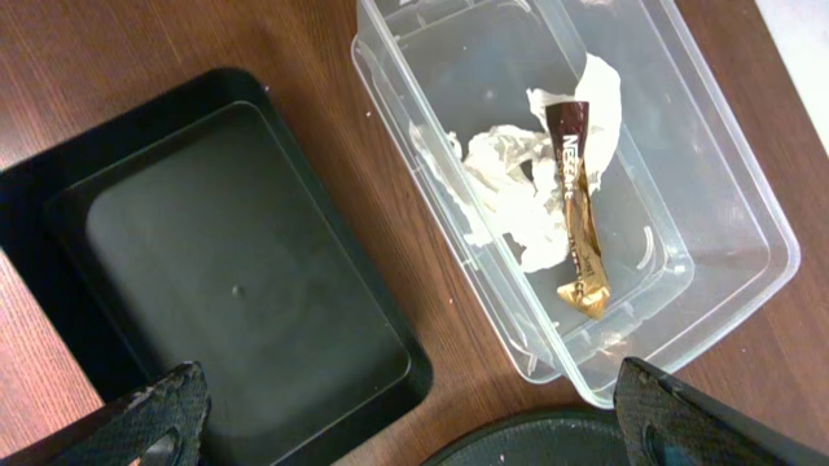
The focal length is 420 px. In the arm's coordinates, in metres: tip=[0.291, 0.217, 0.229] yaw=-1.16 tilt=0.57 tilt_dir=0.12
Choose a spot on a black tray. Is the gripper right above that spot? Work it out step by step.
Black tray: pixel (183, 250)
Where the gripper would land: (359, 302)
Gap right in the picture: about -0.131 m
Gap up in the picture: about 0.038 m
Picture right, in the arm's axes = (cos(yaw), sin(yaw)) = (cos(-1.16), sin(-1.16)) = (0.399, -0.917)
Picture up, in the arm's axes = (-sin(yaw), cos(yaw)) = (0.917, 0.399)
Move = gap right * picture right + gap up * picture up = -0.131 * (0.399, -0.917) + 0.038 * (0.917, 0.399) = (-0.017, 0.135) m
Goal = tip + move = (0.291, 0.217) + (-0.017, 0.135) = (0.274, 0.352) m
Distance to move = sqrt((-0.017)^2 + 0.135^2) = 0.136 m
Lined up (within 0.02 m)? 0.136 >= 0.02, so no
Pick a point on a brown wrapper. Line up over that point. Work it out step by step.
Brown wrapper: pixel (586, 293)
Where the gripper would land: (359, 302)
Gap right in the picture: about 0.179 m
Gap up in the picture: about 0.007 m
Picture right, in the arm's axes = (cos(yaw), sin(yaw)) = (cos(-1.16), sin(-1.16)) = (0.399, -0.917)
Picture up, in the arm's axes = (-sin(yaw), cos(yaw)) = (0.917, 0.399)
Move = gap right * picture right + gap up * picture up = 0.179 * (0.399, -0.917) + 0.007 * (0.917, 0.399) = (0.078, -0.161) m
Goal = tip + move = (0.291, 0.217) + (0.078, -0.161) = (0.369, 0.056) m
Distance to move = sqrt(0.078^2 + (-0.161)^2) = 0.179 m
Lined up already (within 0.02 m)? 0.179 >= 0.02, so no
